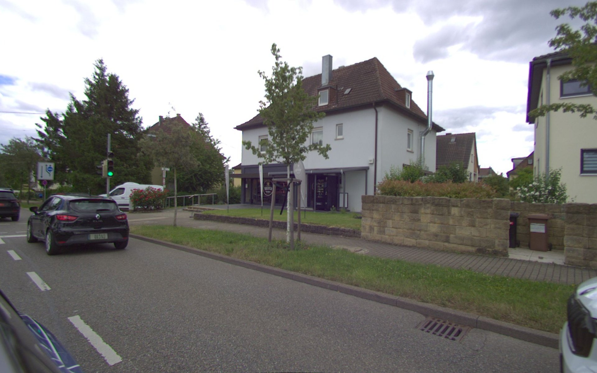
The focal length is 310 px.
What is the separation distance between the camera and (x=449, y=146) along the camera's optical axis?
136 ft

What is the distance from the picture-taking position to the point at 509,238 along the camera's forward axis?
7.07m

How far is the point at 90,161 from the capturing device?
31.0 m

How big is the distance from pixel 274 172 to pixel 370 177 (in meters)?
8.03

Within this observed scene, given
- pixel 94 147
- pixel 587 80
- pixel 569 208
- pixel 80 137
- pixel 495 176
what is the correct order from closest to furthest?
1. pixel 587 80
2. pixel 569 208
3. pixel 94 147
4. pixel 80 137
5. pixel 495 176

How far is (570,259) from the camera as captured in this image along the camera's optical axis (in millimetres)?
6853

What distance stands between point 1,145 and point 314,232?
4027 centimetres

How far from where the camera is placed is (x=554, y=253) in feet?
24.6

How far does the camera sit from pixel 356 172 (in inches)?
741

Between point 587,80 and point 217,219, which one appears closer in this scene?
point 587,80

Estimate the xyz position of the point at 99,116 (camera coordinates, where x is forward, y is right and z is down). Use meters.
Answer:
(32.08, -20.05, -6.90)

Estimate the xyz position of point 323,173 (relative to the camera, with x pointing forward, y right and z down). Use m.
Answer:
(16.92, 1.62, -0.63)

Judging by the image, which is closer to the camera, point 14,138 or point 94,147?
point 94,147

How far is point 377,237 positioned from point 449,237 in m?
2.01

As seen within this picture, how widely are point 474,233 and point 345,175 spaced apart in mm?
12040

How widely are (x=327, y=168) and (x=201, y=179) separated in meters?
20.7

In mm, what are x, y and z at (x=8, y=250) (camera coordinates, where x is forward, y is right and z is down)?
(7826, -7189, 1599)

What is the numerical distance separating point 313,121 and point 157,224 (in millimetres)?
9847

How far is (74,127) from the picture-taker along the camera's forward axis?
33344 mm

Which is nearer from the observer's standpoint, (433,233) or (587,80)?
(587,80)

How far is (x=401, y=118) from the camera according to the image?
1986cm

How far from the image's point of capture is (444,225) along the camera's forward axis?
313 inches

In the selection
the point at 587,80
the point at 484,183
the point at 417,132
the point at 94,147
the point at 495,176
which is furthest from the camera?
the point at 495,176
